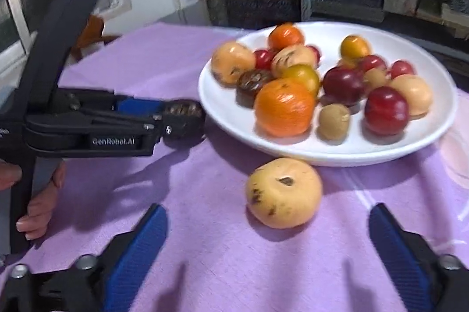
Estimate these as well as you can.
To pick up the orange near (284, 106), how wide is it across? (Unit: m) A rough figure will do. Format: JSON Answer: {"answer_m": 0.05}
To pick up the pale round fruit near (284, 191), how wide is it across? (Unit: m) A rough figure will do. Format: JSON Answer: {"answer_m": 0.04}
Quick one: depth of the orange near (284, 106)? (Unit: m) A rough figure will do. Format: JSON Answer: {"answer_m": 0.20}
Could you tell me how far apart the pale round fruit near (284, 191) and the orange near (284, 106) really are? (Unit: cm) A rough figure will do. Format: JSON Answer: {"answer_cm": 7}
